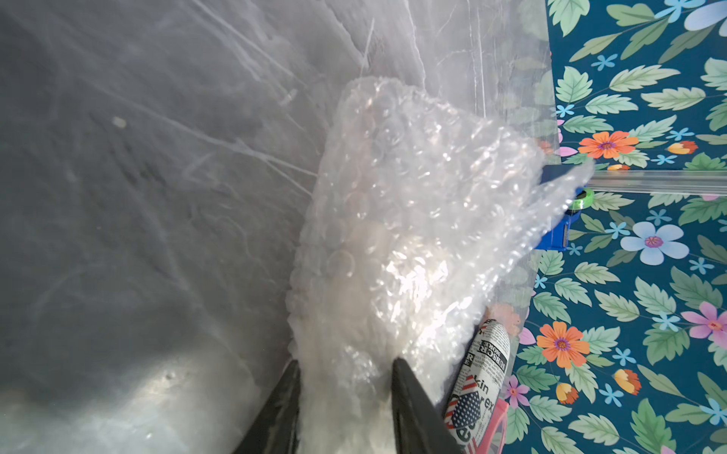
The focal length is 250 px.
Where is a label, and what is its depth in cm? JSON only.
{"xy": [481, 379], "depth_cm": 28.7}
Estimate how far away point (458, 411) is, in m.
0.276
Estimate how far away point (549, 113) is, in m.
0.425
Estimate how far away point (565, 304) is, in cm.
56.6
